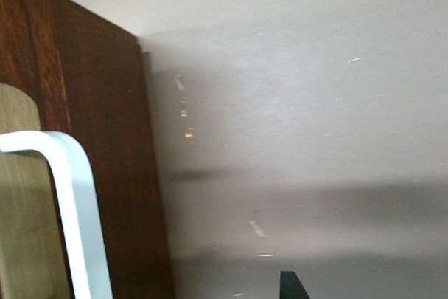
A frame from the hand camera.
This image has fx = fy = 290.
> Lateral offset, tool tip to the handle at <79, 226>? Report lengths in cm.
Left 4 centimetres
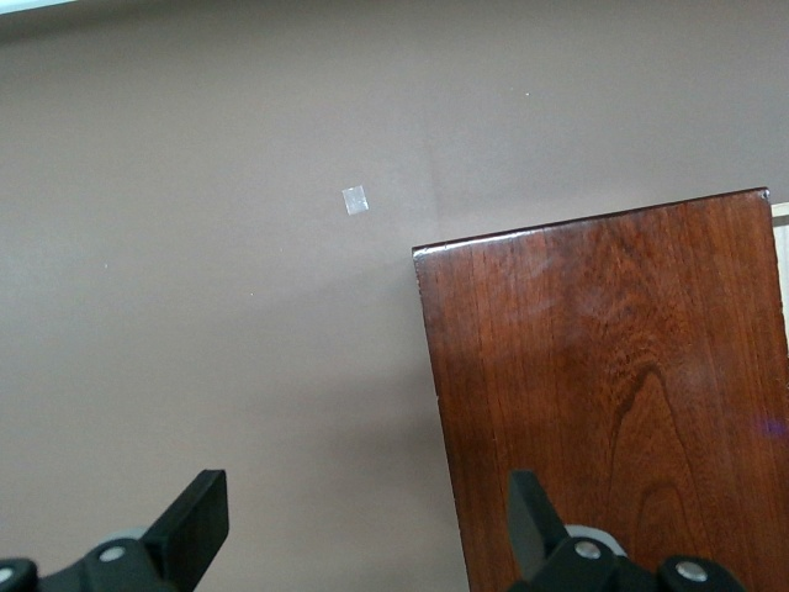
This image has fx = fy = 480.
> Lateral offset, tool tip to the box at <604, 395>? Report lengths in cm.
Right 16 centimetres
